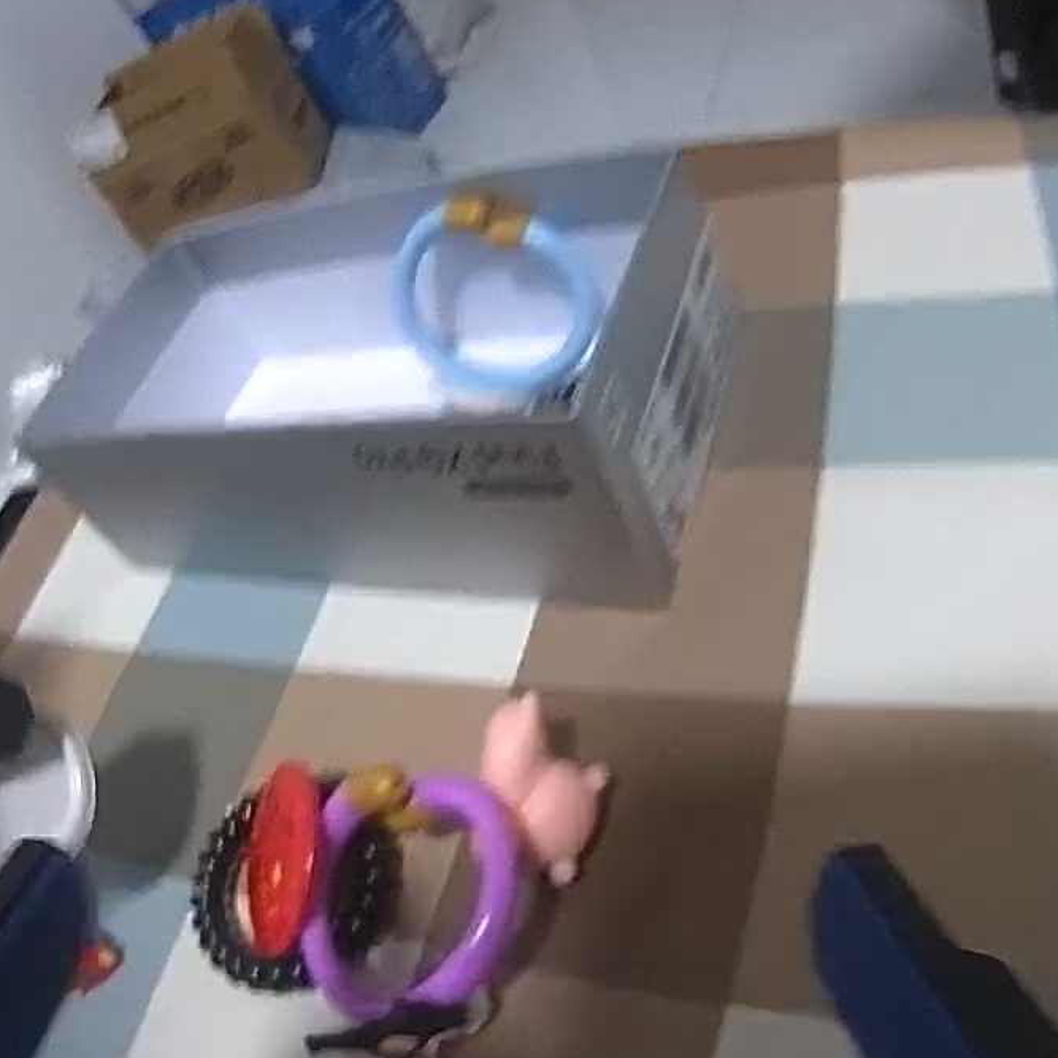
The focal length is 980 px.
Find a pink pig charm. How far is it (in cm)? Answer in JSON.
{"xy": [555, 797], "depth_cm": 17.7}
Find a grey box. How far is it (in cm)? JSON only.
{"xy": [291, 425], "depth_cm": 20.6}
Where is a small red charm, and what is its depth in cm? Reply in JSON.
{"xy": [283, 847], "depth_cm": 19.3}
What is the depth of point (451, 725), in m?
0.221
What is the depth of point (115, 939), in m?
0.222
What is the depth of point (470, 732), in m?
0.218
